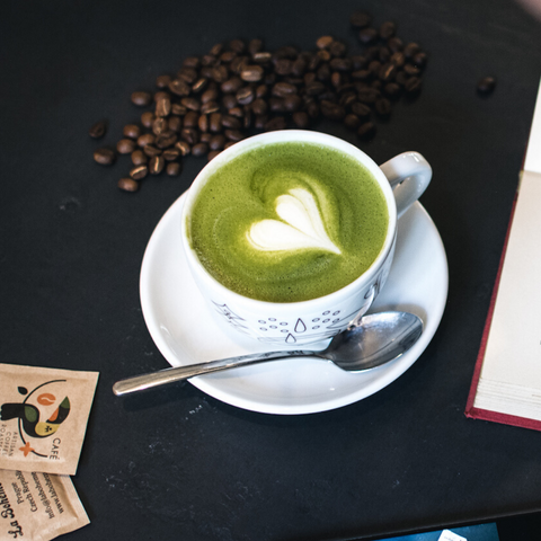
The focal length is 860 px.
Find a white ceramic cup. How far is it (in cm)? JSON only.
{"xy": [335, 303], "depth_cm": 34.8}
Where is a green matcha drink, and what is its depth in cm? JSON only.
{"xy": [289, 221], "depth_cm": 37.3}
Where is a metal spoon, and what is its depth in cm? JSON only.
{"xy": [340, 349], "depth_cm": 39.1}
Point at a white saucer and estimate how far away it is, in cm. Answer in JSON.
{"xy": [289, 375], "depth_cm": 38.6}
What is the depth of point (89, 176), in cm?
47.9
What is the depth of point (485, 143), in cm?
47.6
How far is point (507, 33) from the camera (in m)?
0.513
